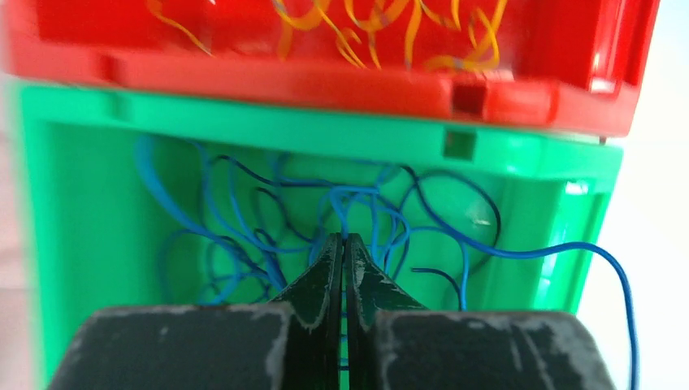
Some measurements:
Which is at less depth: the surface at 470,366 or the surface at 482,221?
the surface at 470,366
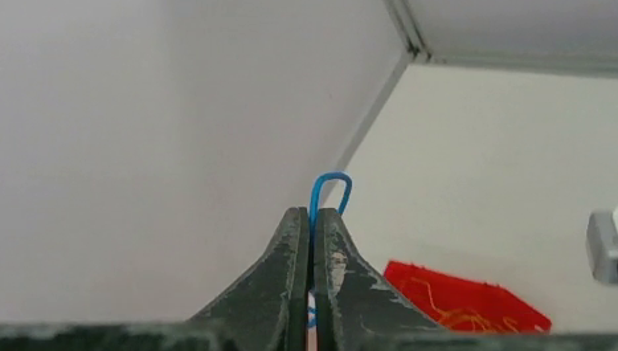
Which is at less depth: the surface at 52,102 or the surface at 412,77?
the surface at 52,102
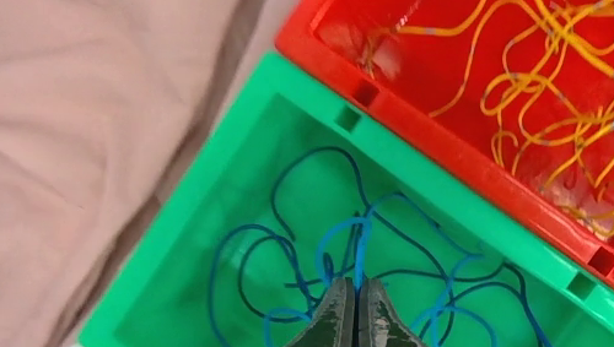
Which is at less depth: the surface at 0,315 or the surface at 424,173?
the surface at 424,173
